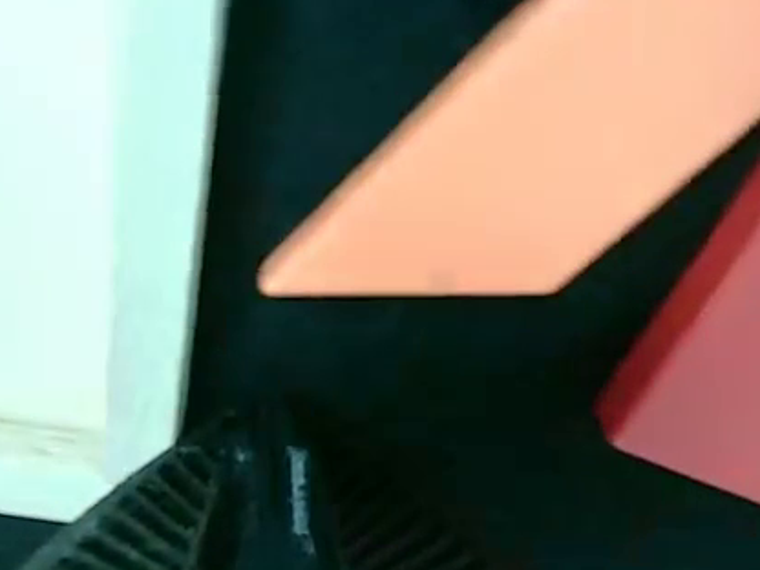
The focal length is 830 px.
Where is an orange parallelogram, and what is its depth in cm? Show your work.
Pixel: (578, 130)
Edges: (505, 19), (658, 205)
Apparent size = √((658 - 505)² + (205 - 19)²) = 241 px
Physical size ≈ 2.8 cm
Distance = focal length × physical size / apparent size = 830 × 2.8 / 241 = 9.6 cm
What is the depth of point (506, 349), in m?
0.117
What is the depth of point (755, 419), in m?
0.114
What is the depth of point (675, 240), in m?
0.110
